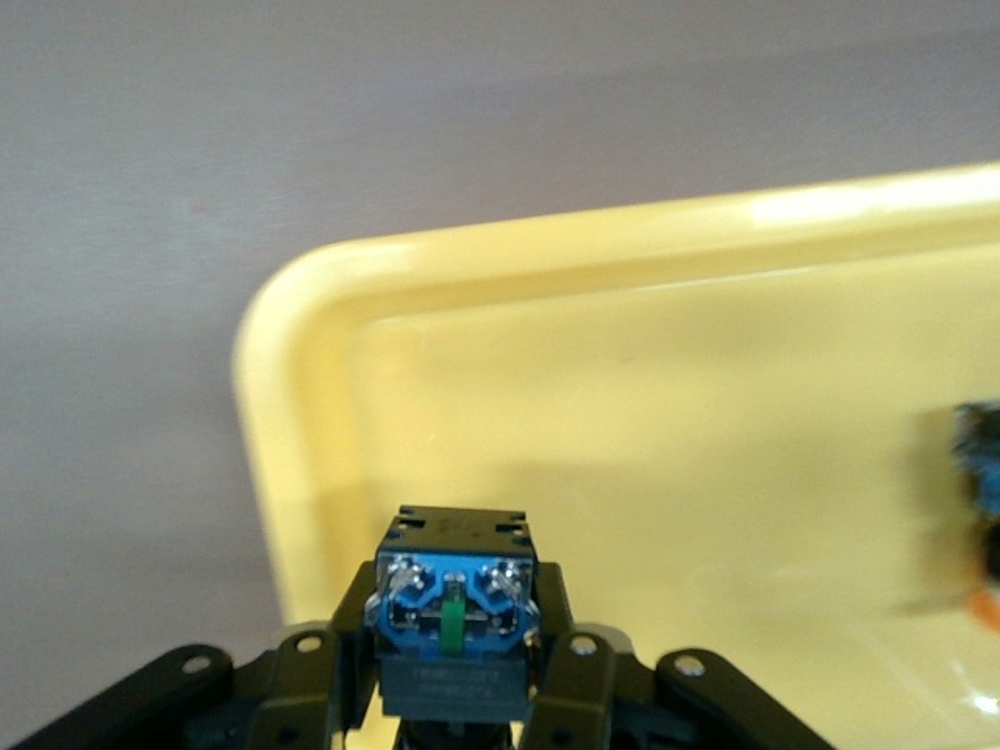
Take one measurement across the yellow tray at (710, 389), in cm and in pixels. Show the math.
Physical size ≈ 23.4 cm
Opposite edges: (252, 457), (949, 457)
Apparent size = 949 - 252 = 697 px
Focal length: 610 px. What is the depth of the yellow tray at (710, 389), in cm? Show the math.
Distance from the camera = focal length × physical size / apparent size = 610 × 23.4 / 697 = 20.5 cm
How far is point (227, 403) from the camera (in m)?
0.200
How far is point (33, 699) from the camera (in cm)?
21.7
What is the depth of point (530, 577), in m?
0.129
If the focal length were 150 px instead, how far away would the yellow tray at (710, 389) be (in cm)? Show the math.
Distance from the camera = focal length × physical size / apparent size = 150 × 23.4 / 697 = 5.0 cm
